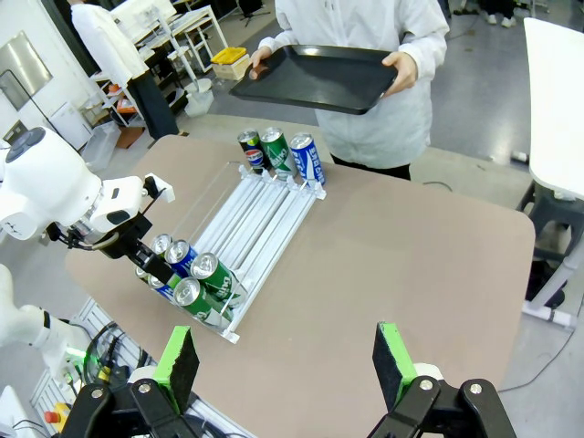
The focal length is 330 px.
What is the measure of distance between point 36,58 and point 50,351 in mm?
4084

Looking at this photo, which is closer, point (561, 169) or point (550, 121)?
point (561, 169)

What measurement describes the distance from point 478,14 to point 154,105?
372.5 cm

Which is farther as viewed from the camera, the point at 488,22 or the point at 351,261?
the point at 488,22

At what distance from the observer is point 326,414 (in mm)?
481

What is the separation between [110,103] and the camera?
2.984m

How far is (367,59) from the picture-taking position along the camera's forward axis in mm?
623

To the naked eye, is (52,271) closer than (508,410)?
No

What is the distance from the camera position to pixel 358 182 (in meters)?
0.738

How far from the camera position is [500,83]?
6.959ft

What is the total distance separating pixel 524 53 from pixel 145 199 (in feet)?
11.064

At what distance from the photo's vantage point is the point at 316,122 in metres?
2.372

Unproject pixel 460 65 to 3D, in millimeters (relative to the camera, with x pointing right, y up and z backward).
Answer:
(1443, 1403, -2373)

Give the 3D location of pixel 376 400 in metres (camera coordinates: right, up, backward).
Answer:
(0.134, -0.276, -0.472)

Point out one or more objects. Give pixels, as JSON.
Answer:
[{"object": "black tray", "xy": [319, 77]}, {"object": "clear three-lane can rack", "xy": [260, 214]}]

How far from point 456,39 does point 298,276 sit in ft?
10.640

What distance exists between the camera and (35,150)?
0.308 m

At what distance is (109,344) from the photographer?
0.830m
